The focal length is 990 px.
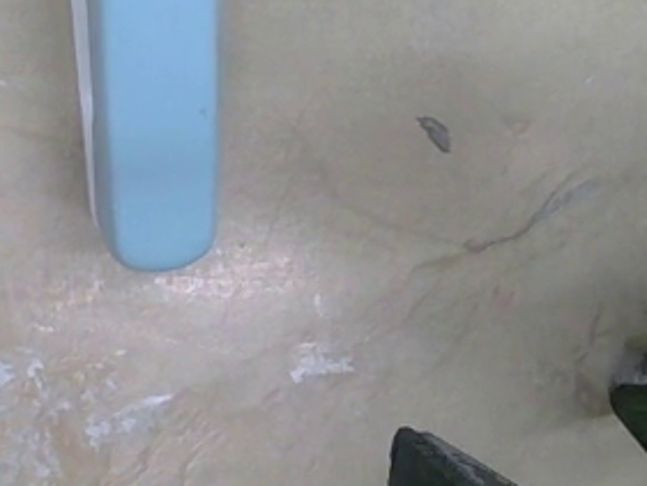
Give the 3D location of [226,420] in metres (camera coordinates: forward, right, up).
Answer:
(0.307, -0.031, -0.055)

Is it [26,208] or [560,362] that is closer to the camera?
[26,208]

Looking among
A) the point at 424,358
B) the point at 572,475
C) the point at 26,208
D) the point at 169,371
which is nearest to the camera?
the point at 26,208

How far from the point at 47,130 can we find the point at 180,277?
5.9 cm

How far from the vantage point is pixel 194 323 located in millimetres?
295

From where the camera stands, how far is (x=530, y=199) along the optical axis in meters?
0.324

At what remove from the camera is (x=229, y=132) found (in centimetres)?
28.4

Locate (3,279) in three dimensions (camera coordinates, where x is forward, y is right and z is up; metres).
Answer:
(0.271, -0.091, -0.010)

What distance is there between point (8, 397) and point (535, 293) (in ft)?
0.561

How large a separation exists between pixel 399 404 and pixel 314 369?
3.3cm

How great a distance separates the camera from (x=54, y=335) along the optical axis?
280 millimetres

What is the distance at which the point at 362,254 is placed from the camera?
0.309 meters

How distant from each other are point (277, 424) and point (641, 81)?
15.4cm

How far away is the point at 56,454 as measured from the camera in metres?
0.290

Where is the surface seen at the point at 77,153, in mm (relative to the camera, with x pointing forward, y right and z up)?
(270, -69, 25)

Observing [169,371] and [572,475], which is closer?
[169,371]

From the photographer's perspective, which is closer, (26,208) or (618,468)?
(26,208)

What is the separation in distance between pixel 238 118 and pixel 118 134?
0.197 ft

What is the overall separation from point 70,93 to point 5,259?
0.050 metres

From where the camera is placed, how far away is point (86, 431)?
29.2cm

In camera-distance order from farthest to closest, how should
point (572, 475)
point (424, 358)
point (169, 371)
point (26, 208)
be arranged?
point (572, 475), point (424, 358), point (169, 371), point (26, 208)

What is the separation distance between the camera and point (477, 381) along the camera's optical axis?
0.336m

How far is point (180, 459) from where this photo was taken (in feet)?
1.002
